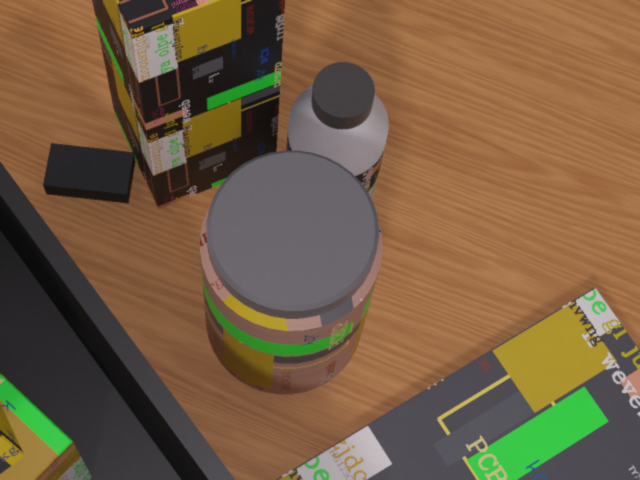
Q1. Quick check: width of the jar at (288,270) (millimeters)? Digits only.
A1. 80

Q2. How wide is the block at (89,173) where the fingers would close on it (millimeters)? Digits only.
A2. 28

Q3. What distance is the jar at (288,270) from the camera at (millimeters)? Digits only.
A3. 588

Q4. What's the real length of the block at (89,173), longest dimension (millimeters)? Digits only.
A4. 47

